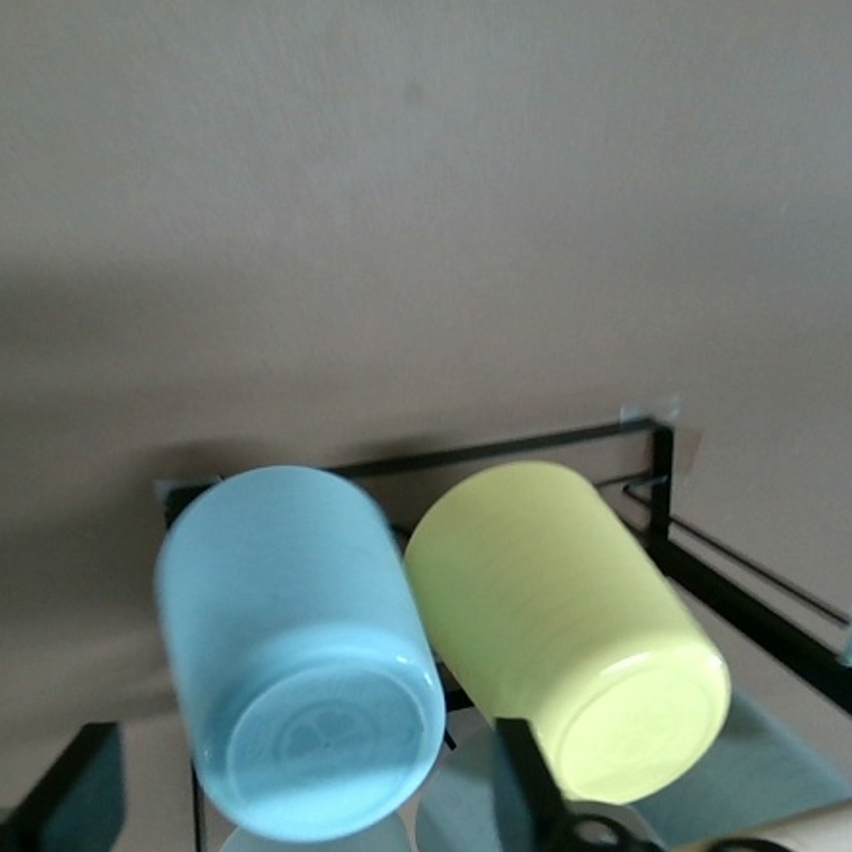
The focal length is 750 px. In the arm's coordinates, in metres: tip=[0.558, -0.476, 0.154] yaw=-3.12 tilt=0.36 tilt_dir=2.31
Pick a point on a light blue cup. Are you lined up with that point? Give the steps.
Light blue cup: at (301, 668)
Spot straight below the gripper: (308, 738)
Gap right in the image ≈ 0.000 m
Gap up in the image ≈ 0.018 m
Image right, in the arm's axes = (cos(yaw), sin(yaw)) = (cos(-3.12), sin(-3.12)) = (-1.000, -0.022)
Image up, in the arm's axes = (-sin(yaw), cos(yaw)) = (0.022, -1.000)
Move = gap right × image right + gap up × image up = 0.000 × (-1.000, -0.022) + 0.018 × (0.022, -1.000) = (0.000, -0.018) m
New position = tip + move = (0.558, -0.476) + (0.000, -0.018) = (0.558, -0.494) m
Length of the move = √(0.000² + (-0.018)²) = 0.018 m
Lined up (within 0.02 m)? 0.018 < 0.02, so yes
